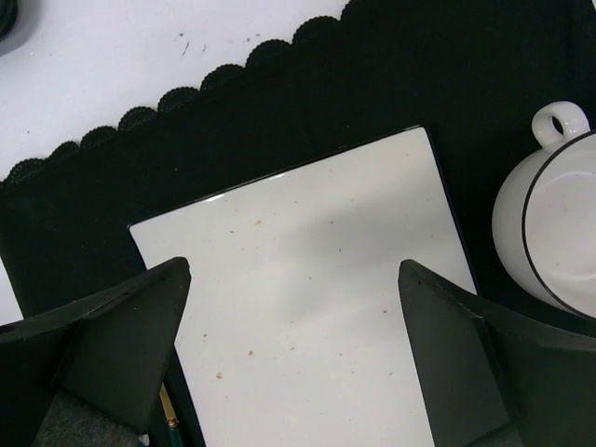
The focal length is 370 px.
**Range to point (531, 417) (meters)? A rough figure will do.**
I'd say 0.06 m.

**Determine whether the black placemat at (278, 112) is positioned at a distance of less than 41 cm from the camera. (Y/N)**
Y.

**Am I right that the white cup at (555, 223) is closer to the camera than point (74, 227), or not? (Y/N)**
Y.

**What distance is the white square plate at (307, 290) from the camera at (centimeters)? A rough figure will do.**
25 cm or so.

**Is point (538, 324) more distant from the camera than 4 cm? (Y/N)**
Y.

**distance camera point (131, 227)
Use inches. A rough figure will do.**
It's 10 in away.

